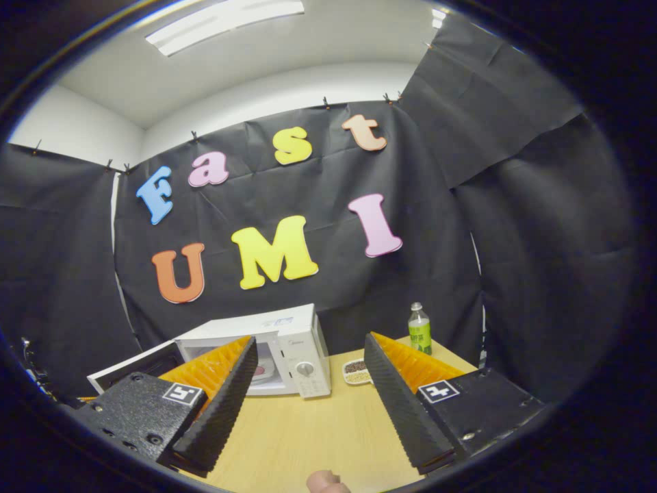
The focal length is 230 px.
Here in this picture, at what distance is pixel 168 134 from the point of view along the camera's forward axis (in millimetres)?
1307

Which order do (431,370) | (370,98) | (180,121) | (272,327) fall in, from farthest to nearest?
(180,121)
(370,98)
(272,327)
(431,370)

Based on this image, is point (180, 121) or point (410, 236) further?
point (180, 121)

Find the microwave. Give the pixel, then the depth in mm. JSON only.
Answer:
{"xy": [300, 342], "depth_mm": 449}

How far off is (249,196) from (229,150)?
12.76 inches

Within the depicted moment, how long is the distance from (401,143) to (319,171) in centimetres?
44.9

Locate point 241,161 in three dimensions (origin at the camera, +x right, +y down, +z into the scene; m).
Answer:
(-0.409, -0.477, 0.931)

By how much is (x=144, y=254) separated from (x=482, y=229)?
61.91 inches

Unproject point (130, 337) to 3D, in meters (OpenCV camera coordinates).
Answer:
(-0.965, 0.520, 0.642)

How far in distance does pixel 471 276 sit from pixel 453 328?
280 mm

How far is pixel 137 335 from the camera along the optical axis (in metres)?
0.695

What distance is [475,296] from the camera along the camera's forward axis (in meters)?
0.829

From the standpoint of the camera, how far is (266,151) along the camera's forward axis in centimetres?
95.1

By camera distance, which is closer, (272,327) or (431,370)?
(431,370)

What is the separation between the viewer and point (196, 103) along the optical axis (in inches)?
53.32

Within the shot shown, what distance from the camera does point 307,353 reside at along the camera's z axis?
1.468 ft

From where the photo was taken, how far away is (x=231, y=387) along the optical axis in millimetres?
80

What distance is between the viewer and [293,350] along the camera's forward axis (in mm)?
447
